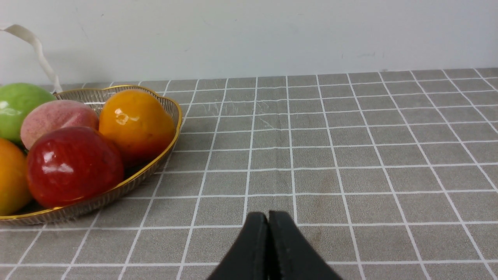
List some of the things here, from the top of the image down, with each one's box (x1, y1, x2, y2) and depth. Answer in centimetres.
- green apple: [0, 83, 56, 146], 37.9 cm
- metal wire basket: [0, 86, 182, 225], 28.8 cm
- orange fruit: [99, 89, 176, 167], 35.0 cm
- pink fruit: [20, 100, 99, 150], 34.9 cm
- red apple: [27, 127, 124, 208], 28.7 cm
- orange fruit: [0, 138, 32, 215], 31.5 cm

